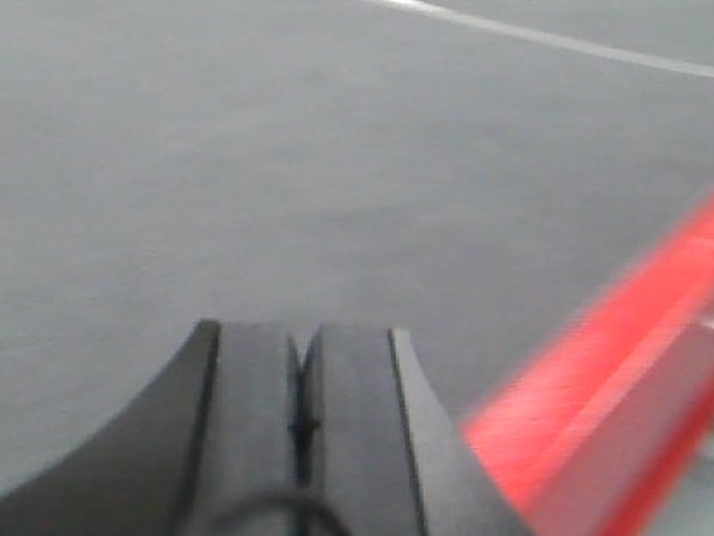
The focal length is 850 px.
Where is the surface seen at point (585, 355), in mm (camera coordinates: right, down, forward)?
(96, 36, 376)

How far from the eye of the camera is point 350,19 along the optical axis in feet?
2.571

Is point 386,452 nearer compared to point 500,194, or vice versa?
point 386,452

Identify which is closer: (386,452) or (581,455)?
(386,452)

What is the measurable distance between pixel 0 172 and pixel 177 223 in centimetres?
12.2

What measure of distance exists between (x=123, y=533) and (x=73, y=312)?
11.96 inches

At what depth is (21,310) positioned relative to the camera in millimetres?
357

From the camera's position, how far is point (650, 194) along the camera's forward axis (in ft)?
1.626

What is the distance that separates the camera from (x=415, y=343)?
363 mm

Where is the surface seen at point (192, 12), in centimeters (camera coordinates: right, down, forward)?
(-15.4, -24.0, 77.8)

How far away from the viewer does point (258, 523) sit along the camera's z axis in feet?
0.279

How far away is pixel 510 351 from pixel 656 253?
136 millimetres

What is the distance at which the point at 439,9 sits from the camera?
827 millimetres

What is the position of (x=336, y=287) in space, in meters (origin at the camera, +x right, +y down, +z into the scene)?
(-0.009, 0.009, 0.388)

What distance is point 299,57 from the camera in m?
0.676

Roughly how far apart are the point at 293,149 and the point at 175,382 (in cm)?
42.4

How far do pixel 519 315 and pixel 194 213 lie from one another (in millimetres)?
174

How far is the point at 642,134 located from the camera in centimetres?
57.2

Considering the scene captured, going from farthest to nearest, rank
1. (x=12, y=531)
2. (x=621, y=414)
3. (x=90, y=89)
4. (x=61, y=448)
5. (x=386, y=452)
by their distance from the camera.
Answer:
(x=90, y=89), (x=621, y=414), (x=61, y=448), (x=386, y=452), (x=12, y=531)

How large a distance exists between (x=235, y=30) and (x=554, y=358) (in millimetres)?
484

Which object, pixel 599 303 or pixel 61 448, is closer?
pixel 61 448

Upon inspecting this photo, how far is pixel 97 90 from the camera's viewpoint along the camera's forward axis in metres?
0.590

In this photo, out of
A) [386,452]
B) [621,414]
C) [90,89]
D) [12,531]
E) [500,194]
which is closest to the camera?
[12,531]
